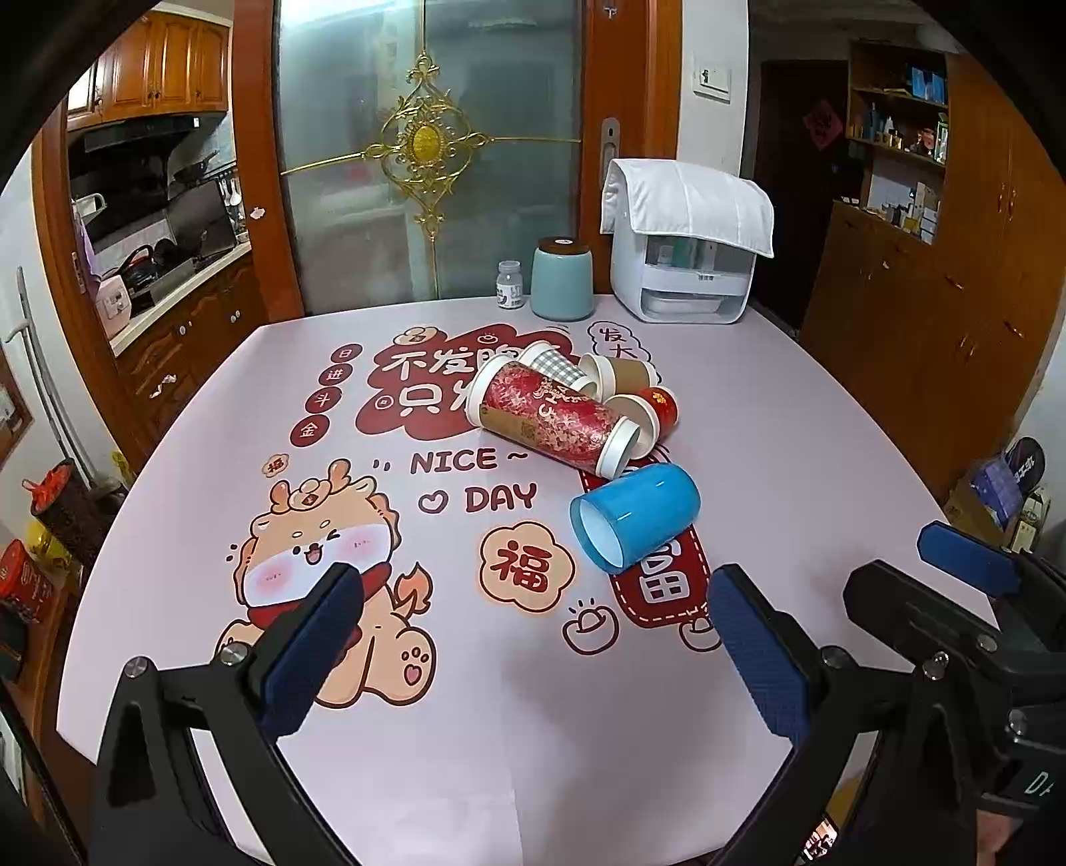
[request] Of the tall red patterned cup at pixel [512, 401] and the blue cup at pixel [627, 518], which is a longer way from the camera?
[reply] the tall red patterned cup
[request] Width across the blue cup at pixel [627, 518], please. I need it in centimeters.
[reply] ~6.8 centimeters
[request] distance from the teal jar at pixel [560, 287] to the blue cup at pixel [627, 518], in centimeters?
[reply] ~48.5 centimeters
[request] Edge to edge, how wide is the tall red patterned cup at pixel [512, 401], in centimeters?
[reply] ~7.2 centimeters
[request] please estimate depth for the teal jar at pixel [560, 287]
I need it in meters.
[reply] ~0.663 meters
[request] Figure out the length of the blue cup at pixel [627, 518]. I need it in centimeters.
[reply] ~11.6 centimeters
